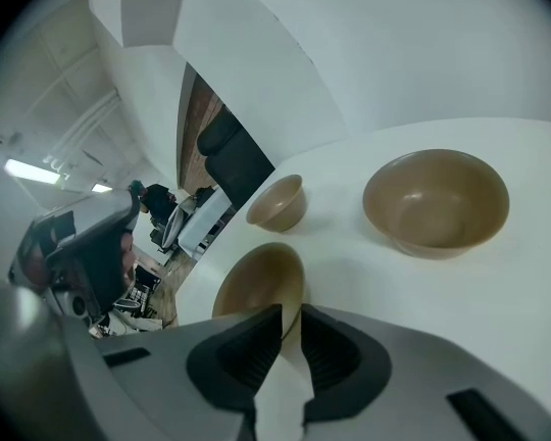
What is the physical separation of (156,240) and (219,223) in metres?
4.035

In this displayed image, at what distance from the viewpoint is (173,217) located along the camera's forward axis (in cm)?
147.7

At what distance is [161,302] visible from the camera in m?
3.063

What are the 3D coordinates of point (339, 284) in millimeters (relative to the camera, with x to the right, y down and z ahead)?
(60, 60, 130)

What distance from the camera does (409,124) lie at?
0.234 metres

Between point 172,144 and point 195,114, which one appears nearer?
point 195,114

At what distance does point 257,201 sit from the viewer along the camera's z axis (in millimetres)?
295

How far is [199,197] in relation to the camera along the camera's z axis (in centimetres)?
164.0

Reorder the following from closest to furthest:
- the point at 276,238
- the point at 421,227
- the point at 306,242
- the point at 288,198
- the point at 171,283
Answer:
the point at 421,227, the point at 306,242, the point at 276,238, the point at 288,198, the point at 171,283

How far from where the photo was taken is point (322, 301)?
12.8 cm

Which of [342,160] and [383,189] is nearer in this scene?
[383,189]

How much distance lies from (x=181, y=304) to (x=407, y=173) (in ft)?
1.593

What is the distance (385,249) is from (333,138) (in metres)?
0.382

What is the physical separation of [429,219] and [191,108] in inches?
57.92

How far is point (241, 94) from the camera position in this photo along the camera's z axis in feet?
1.510

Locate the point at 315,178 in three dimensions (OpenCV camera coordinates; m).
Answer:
(0.084, -0.091, 0.314)

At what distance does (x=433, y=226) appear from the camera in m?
0.097

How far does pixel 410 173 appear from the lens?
0.117 metres

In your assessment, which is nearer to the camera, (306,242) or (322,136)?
(306,242)

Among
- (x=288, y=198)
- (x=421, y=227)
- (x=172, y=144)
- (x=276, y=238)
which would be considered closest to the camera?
(x=421, y=227)

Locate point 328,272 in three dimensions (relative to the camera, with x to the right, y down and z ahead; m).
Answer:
(0.054, 0.053, 0.148)

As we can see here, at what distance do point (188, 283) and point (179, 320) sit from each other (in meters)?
0.112

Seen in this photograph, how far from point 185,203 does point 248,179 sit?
111.9 centimetres
